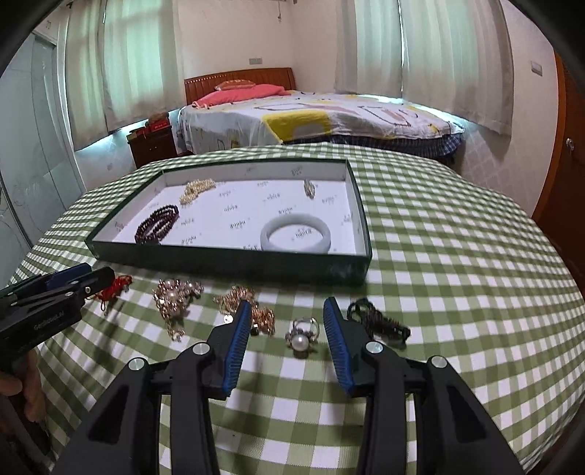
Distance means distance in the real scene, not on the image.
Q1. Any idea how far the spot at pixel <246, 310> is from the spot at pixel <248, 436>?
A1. 0.080 m

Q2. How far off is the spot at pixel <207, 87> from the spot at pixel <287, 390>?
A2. 2.719 m

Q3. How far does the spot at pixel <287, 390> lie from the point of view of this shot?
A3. 0.119 m

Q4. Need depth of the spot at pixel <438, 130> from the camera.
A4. 0.911 m

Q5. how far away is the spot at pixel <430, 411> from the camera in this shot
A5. 0.047 m

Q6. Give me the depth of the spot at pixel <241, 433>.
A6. 0.098 m

